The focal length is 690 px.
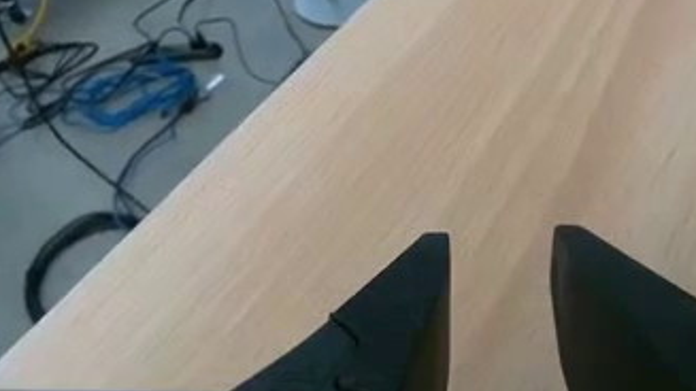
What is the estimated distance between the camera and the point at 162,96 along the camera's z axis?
1874 mm

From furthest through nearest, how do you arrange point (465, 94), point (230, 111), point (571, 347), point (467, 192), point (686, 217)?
point (230, 111) → point (465, 94) → point (467, 192) → point (686, 217) → point (571, 347)

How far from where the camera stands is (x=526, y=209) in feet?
0.483

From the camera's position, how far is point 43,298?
1.503 m

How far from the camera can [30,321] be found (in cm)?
147.8

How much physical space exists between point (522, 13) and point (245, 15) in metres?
1.935

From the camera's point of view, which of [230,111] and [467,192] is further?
[230,111]

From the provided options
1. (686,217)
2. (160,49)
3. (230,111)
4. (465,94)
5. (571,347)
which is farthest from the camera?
(160,49)

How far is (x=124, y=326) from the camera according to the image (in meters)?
0.162

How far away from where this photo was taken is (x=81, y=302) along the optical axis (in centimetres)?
17.1

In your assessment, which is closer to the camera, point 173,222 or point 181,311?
point 181,311

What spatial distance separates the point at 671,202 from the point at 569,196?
21 mm

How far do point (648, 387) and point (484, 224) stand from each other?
0.268 ft

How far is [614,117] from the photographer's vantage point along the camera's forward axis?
0.512 ft

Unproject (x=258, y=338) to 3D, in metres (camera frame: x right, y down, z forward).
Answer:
(-0.018, 0.029, 0.148)

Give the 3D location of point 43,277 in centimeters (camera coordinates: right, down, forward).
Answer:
(-62.3, 16.5, 154.7)

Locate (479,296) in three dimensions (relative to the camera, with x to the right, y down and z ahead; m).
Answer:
(0.027, 0.020, 0.137)

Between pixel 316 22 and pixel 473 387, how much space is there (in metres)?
1.855

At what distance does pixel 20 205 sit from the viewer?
1.744 metres

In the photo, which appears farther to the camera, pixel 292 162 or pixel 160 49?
pixel 160 49

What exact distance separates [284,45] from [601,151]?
1.790 m

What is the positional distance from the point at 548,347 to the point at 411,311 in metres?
0.060

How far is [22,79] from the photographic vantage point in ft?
6.996
